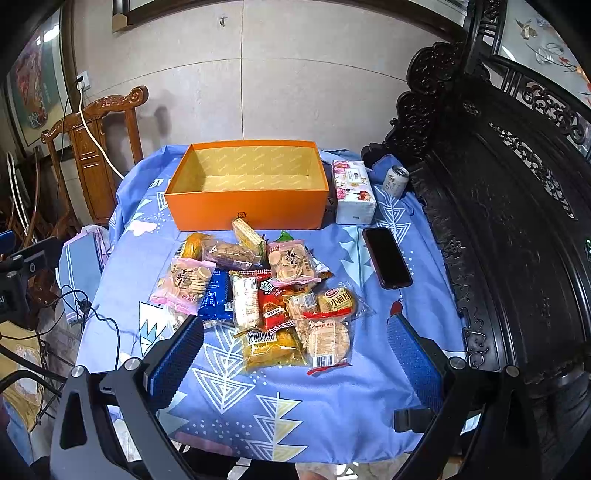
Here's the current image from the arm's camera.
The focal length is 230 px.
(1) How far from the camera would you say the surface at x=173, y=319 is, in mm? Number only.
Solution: 326
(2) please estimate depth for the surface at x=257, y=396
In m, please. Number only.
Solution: 0.304
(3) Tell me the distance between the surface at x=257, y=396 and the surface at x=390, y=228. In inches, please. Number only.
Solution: 18.9
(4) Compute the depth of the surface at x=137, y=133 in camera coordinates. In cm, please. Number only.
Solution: 48.9
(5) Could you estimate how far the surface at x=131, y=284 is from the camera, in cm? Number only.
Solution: 39.3
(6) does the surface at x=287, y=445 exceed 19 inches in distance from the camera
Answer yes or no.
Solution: no
